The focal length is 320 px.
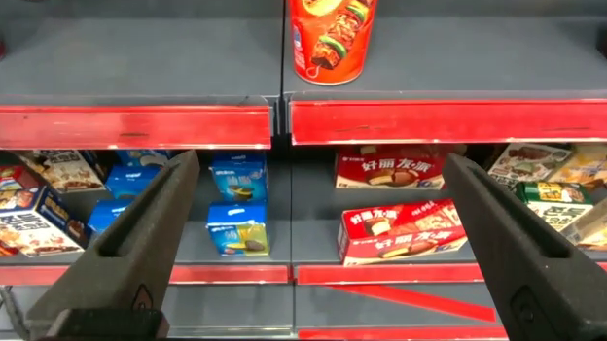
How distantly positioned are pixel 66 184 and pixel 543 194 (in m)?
0.875

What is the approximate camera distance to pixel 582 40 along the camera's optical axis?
326 millimetres

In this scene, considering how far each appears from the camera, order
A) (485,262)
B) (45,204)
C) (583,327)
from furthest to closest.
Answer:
(45,204), (485,262), (583,327)

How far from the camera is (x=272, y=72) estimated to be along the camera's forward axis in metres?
0.308

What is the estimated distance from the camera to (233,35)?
355 millimetres

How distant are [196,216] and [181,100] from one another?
15.40 inches

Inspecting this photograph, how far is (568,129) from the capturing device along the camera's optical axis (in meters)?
0.288

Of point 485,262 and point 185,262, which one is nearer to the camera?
point 485,262

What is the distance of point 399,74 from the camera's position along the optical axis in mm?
295

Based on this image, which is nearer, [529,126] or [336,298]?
[529,126]

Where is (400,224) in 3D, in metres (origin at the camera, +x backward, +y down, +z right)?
(-0.518, 0.089, 0.158)

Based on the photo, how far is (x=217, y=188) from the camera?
66.3 cm

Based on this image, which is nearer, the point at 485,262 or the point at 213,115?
the point at 485,262

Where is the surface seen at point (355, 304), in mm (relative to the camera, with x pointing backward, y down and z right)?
(-857, 365, 141)

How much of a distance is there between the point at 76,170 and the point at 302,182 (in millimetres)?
452

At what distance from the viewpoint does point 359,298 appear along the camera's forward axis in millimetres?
867

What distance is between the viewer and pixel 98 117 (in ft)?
0.921

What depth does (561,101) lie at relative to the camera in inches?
10.86

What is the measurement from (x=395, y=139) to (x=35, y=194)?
0.552 metres

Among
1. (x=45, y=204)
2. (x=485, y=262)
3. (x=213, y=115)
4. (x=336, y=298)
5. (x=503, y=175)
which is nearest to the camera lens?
(x=485, y=262)

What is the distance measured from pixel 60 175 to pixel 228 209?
0.381 meters

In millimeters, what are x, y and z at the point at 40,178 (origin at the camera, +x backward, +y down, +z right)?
(-626, 16, -533)

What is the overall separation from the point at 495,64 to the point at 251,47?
24.5 cm
